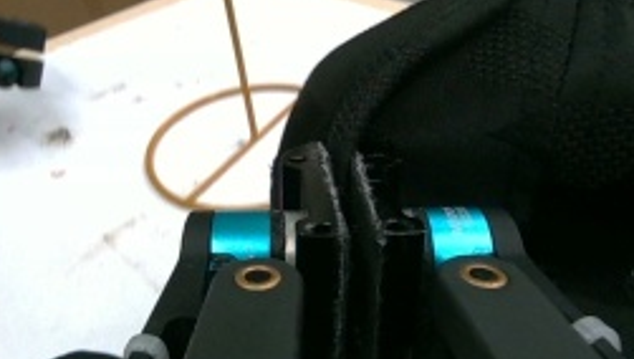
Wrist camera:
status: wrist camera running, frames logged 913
Prompt: Please estimate how far the spot at column 231, row 165 lies from the spot at column 607, row 74. Report lengths in centimetres.
Response: Best guess: 28.5 cm.

Prompt: Give the 3D distance separating the spot at column 66, row 54 and the spot at column 109, row 66. Report lengths in centimetres.
Response: 7.0 cm

Prompt: I want to know how far the spot at column 506, row 188 is from the spot at column 41, row 122. Report lengths in centimetres.
Response: Looks like 43.9 cm.

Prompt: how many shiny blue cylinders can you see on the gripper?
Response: two of them

Prompt: What is the distance between the camera and the spot at column 607, row 74? Report lengths in centimetres.
Response: Depth: 12.6 cm.

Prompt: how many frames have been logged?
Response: 913 frames

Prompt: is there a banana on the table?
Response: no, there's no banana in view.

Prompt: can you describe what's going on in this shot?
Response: a black gripper with two fingers is at the bottom of the view, close to a large piece of black fabric on the right. behind it is a white, slightly marked surface with a thin brown ring-shaped stand on it. another dark object pokes in at the upper left edge.

